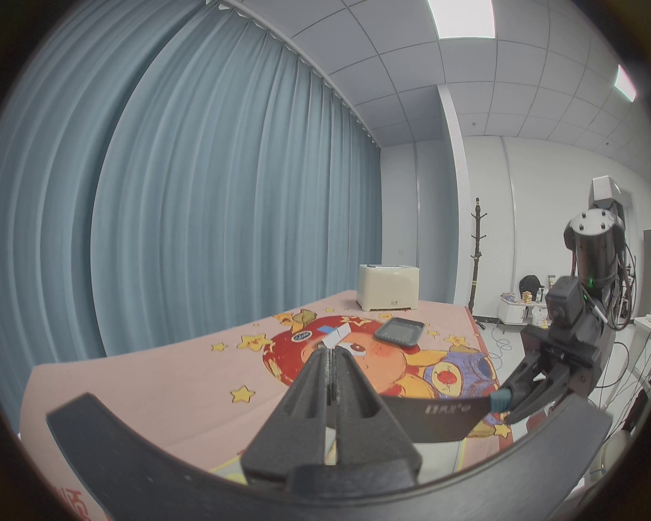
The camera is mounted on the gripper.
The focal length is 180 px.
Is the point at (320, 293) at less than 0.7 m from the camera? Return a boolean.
False
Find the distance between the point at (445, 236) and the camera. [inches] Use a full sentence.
The distance from the camera to the point at (445, 236) is 93.4 in.
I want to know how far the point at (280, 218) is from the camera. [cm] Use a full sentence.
The point at (280, 218) lies at roughly 115.3 cm from the camera.
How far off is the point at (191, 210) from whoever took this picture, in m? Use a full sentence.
Seen from the camera, the point at (191, 210) lies at a depth of 0.702 m.
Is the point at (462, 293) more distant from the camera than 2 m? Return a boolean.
False
